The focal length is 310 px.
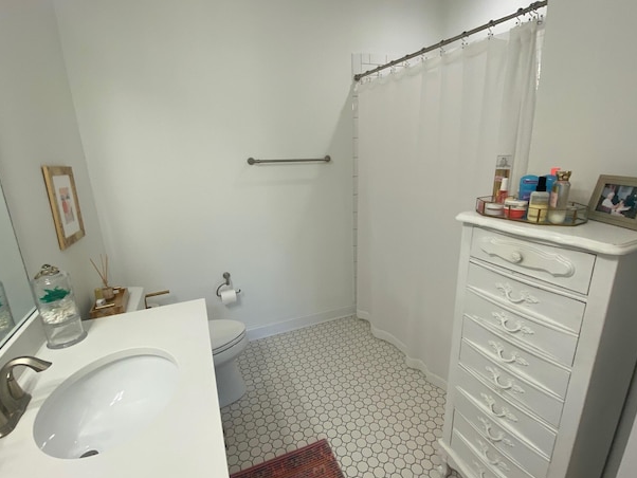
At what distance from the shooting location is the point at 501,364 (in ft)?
3.37

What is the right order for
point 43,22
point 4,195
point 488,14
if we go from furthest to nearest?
point 488,14 → point 43,22 → point 4,195

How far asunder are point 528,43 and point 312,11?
1.45 meters

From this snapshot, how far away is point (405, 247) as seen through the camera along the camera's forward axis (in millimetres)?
2052

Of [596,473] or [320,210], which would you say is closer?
[596,473]

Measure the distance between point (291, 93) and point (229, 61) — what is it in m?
0.44

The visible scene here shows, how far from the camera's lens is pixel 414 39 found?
240cm

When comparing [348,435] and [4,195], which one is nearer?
[4,195]

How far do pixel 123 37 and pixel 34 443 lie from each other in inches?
77.4

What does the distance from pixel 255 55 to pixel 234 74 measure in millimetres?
192

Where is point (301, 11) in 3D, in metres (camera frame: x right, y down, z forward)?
(-0.12, -1.53, 2.06)

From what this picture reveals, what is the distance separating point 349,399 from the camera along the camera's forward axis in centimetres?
185

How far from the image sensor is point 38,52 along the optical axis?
135 centimetres

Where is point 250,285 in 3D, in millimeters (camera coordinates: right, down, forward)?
(-527, 354, 2381)

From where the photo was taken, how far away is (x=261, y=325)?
2497 mm

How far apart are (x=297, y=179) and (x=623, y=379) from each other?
195cm

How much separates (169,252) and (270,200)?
2.54 ft

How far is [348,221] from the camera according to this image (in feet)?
8.45

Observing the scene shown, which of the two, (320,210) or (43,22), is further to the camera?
(320,210)

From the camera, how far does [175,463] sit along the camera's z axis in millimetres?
631

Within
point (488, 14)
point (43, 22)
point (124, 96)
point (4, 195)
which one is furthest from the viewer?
point (488, 14)

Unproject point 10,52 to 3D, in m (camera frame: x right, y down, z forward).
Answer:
(-1.10, -0.67, 1.09)

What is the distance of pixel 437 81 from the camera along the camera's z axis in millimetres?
1623
